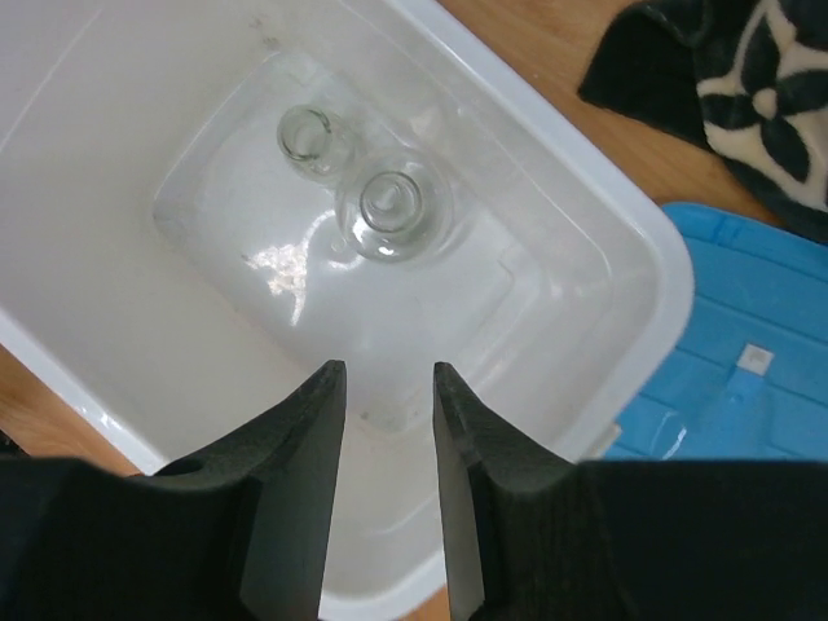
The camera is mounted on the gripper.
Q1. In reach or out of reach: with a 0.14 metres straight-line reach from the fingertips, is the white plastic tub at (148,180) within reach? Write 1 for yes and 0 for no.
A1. 0

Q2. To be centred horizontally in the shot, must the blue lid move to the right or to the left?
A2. left

